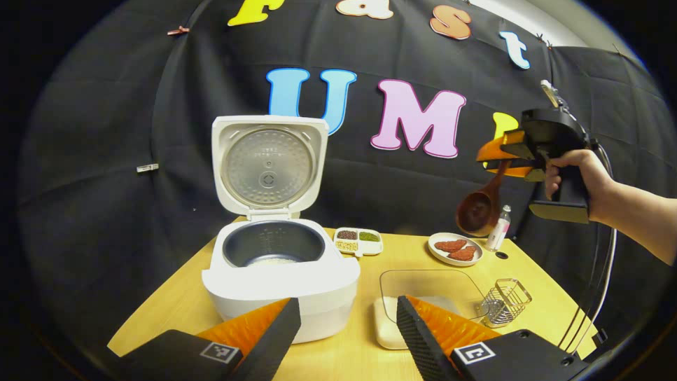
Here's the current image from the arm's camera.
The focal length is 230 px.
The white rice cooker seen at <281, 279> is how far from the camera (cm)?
26.1
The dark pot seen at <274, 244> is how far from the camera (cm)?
50.4
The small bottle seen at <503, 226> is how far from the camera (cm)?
63.0
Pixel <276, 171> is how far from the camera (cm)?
47.1
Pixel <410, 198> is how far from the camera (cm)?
81.3
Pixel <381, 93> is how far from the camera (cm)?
72.6
